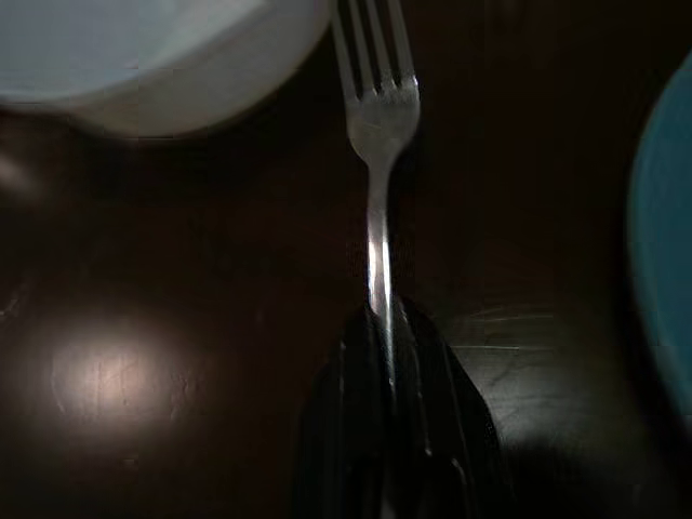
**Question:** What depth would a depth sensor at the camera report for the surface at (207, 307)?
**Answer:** The camera is 130 mm from the surface at (207, 307).

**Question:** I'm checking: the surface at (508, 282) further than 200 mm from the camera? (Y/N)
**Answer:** N

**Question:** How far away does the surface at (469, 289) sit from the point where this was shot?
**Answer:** It's about 113 mm away.

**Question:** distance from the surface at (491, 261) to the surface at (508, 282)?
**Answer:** The distance is about 7 mm.

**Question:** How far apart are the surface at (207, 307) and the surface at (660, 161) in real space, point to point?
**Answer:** They're about 121 mm apart.

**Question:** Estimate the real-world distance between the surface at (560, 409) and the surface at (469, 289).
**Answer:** roughly 34 mm

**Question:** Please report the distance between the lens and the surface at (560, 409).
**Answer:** It's 99 mm away.

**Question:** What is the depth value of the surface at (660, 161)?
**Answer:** About 97 mm.

